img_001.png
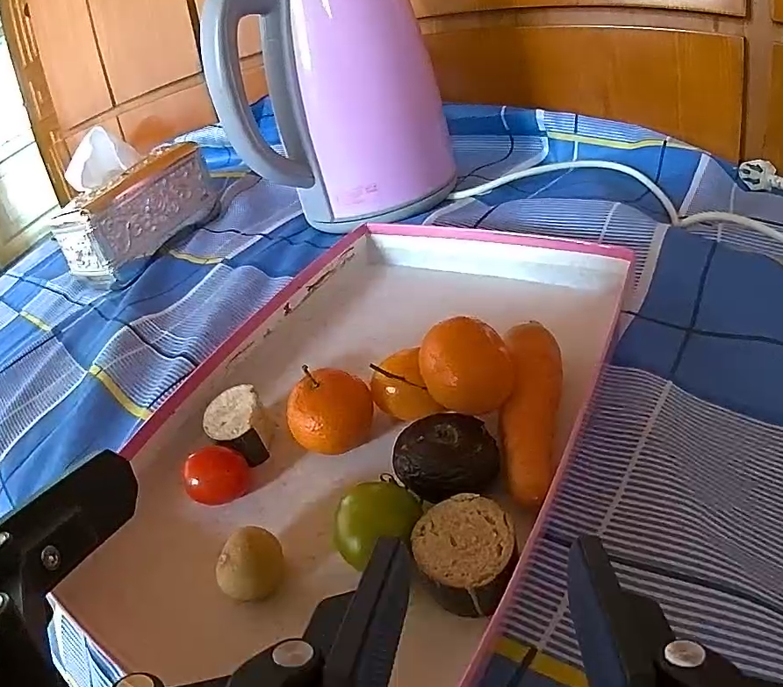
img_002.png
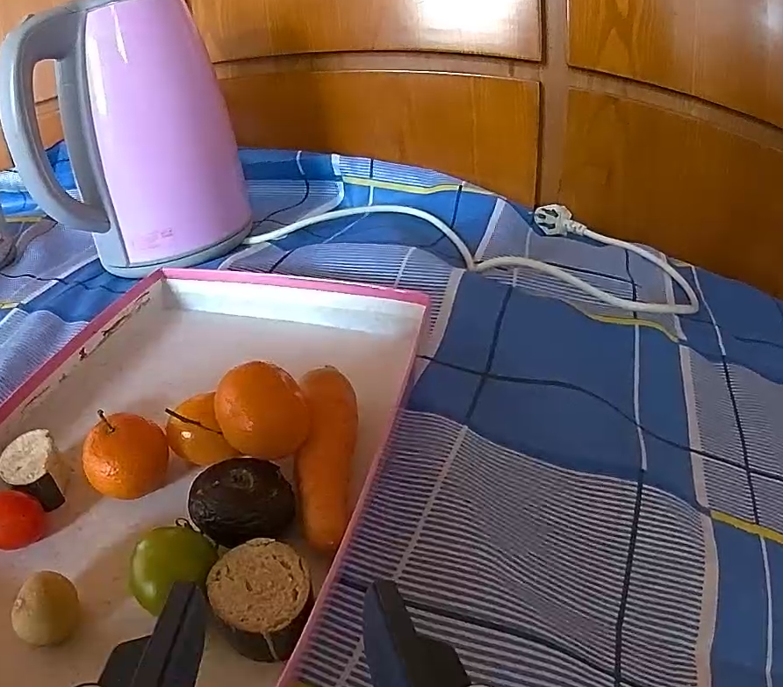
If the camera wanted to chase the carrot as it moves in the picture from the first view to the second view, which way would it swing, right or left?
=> left
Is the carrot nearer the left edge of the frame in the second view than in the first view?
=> yes
